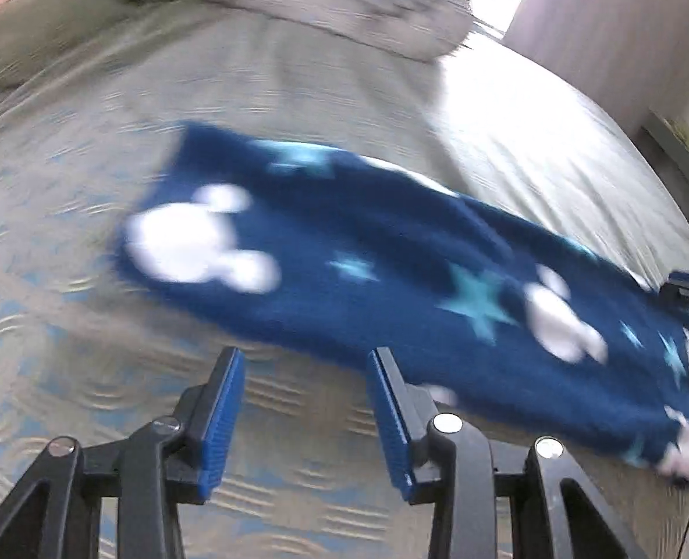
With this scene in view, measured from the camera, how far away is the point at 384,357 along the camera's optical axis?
107 millimetres

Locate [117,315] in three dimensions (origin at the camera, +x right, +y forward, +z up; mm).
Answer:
(-140, 190, -23)

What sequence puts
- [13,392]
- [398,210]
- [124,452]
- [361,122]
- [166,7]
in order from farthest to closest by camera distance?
[166,7], [361,122], [398,210], [13,392], [124,452]

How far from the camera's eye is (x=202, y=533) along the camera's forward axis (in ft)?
0.435

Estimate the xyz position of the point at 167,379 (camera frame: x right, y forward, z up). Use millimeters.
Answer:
(-97, 177, -57)

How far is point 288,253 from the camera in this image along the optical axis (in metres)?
0.216

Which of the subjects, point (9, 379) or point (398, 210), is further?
point (398, 210)

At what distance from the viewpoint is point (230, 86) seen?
14.98 inches

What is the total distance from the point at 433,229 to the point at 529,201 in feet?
0.727

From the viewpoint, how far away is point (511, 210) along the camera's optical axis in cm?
37.1

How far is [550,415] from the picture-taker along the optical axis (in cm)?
21.3

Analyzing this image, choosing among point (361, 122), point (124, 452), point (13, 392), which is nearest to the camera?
point (124, 452)

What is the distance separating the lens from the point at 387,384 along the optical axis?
96 millimetres

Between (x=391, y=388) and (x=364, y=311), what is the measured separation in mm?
114

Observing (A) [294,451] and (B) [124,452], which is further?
(A) [294,451]

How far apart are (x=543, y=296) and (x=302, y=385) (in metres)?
0.210

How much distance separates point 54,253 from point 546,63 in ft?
7.819

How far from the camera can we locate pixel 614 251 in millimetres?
405

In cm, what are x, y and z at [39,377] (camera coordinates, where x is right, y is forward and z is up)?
(-17.3, 14.5, -5.8)

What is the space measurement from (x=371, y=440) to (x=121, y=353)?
0.153 meters

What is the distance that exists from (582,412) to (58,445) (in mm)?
310

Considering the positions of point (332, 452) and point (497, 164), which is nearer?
point (332, 452)

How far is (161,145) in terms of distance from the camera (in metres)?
0.299
